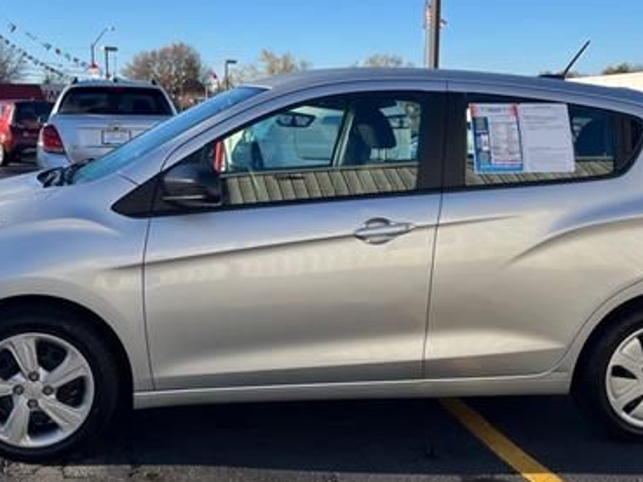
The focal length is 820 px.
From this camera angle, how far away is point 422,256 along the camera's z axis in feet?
11.6

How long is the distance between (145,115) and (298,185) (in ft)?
22.3

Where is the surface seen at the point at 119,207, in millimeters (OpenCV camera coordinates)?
(-846, -139, 3394)

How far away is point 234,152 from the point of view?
3544 mm

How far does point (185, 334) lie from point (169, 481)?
621mm

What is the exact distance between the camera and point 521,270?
3.64 meters

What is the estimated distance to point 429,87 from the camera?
3.75 metres

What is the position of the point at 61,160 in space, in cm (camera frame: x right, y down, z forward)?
(-300, -93, 934)

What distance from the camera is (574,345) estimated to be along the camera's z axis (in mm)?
3791

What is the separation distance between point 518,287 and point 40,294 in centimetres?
204

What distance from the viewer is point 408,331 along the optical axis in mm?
3599

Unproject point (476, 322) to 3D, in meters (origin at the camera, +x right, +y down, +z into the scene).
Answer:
(0.68, 0.36, 3.66)

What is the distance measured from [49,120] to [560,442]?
7.53 m

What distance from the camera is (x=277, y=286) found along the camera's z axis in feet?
11.2

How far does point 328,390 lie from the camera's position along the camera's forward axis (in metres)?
3.60

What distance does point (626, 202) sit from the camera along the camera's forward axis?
3772 millimetres

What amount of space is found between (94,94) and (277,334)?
7.41 meters

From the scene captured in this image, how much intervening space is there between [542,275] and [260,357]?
1289 mm
